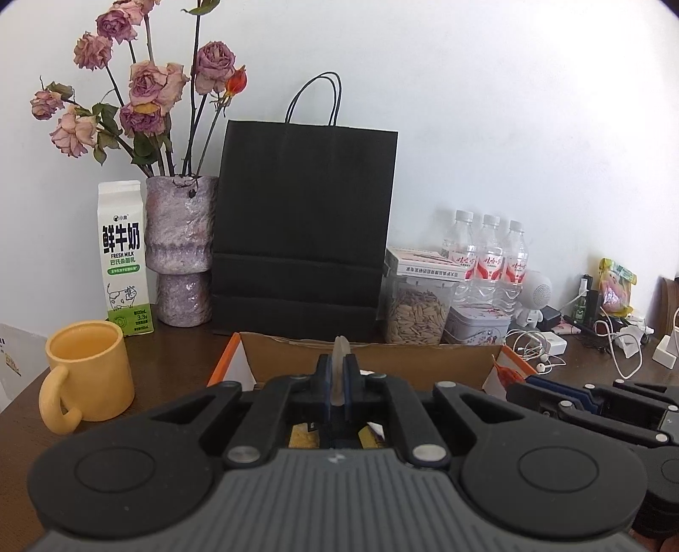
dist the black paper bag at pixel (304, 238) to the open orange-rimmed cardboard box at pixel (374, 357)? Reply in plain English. About 0.201 m.
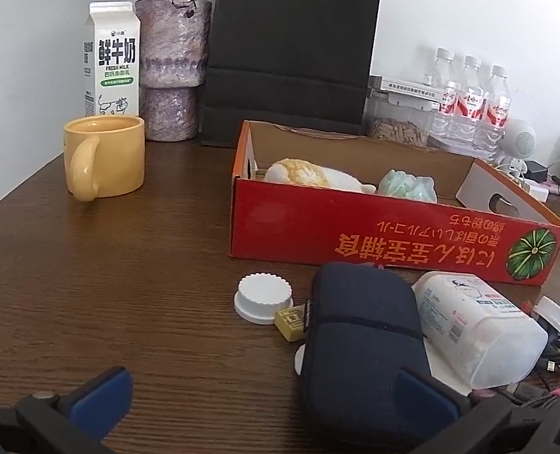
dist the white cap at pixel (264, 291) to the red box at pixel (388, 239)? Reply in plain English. About 0.122 m.
